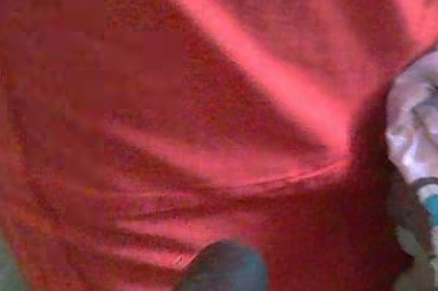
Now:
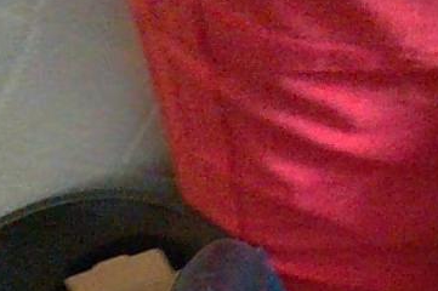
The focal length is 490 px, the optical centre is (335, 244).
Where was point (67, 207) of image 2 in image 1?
out of view
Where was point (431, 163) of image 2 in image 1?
[274, 266]
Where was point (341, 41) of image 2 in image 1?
[162, 189]
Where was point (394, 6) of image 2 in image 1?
[199, 159]
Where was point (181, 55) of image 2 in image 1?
[24, 214]
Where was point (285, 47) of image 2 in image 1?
[115, 199]
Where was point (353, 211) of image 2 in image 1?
out of view
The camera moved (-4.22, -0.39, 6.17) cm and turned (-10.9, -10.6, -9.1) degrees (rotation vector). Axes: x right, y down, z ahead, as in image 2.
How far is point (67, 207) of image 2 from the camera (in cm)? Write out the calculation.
Same point in image 1: out of view, so can't triangulate
Estimated depth ~ 42.4 cm
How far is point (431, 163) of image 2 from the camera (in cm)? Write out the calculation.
Same point in image 1: (274, 266)
Lens distortion: small
Corrected for the turn = (274, 266) rotated by (10.9, 10.6, 9.1) degrees = (369, 170)
Disparity in x = 369 - 431 = -62 px
Pixels from centre = 369 - 335 = 34 px
Depth = (focal length * move right - pixels from centre * move ahead) / disparity = (490 * (-4.22) - 34 * 6.17) / (-62) = (-2067.8 - 209.78) / (-62) = -2277.58 / (-62) = 36.7 cm
